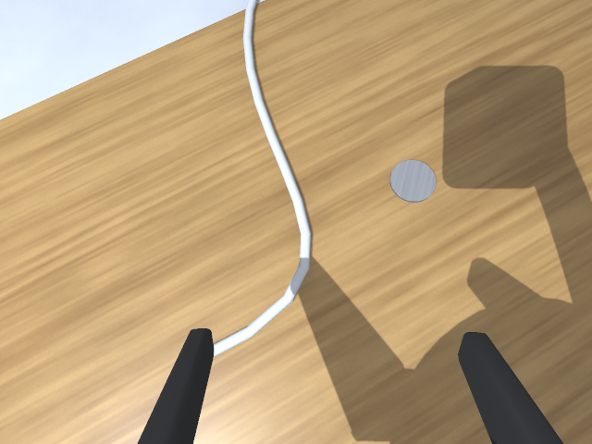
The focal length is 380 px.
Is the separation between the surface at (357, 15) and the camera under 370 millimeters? Yep
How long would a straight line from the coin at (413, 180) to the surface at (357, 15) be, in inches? 4.3 inches
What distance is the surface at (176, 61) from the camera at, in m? 0.217 meters
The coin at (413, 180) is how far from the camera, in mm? 189 millimeters
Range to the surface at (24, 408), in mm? 164 millimeters
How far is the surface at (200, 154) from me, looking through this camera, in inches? 7.8 inches
